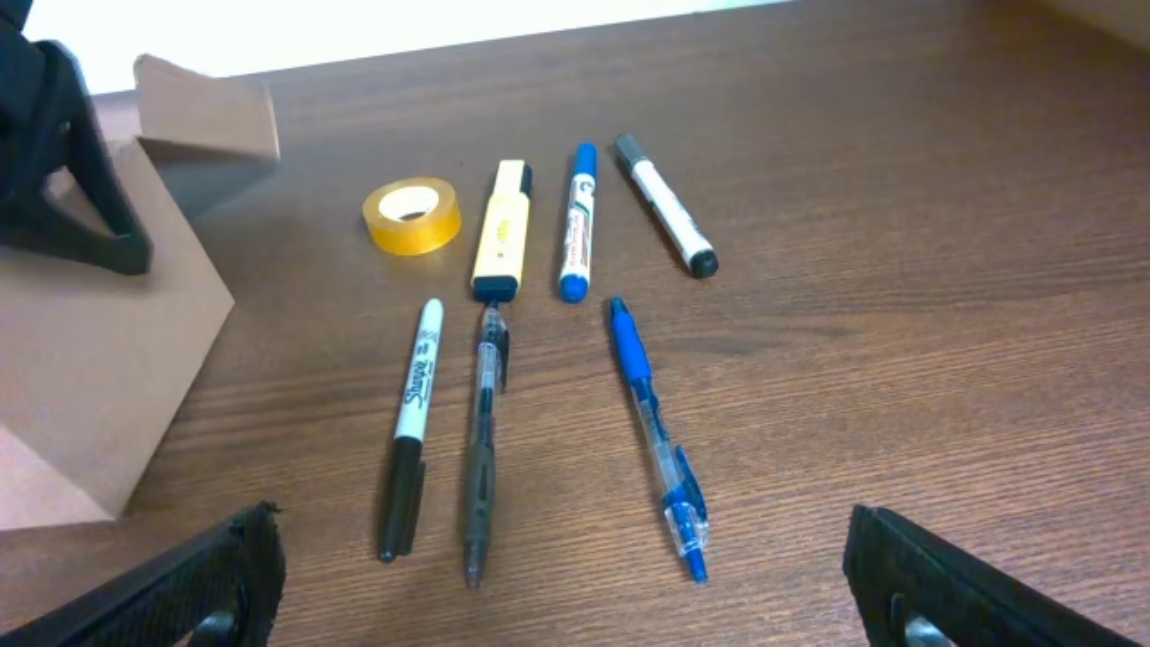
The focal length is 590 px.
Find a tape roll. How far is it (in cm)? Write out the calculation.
Pixel: (414, 205)
Edges: (368, 227), (457, 205)
Apparent span = √((457 - 368)² + (227 - 205)²) = 92 px
Actual span ≈ 5.4 cm
Distance = focal length · actual span / apparent span = 590 · 5.4 / 92 = 34.6 cm
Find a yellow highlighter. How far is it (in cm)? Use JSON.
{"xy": [496, 275], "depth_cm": 30.9}
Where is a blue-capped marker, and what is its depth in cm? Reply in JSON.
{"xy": [685, 505], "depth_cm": 22.2}
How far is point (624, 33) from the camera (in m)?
0.55
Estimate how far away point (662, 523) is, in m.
0.23
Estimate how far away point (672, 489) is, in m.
0.23
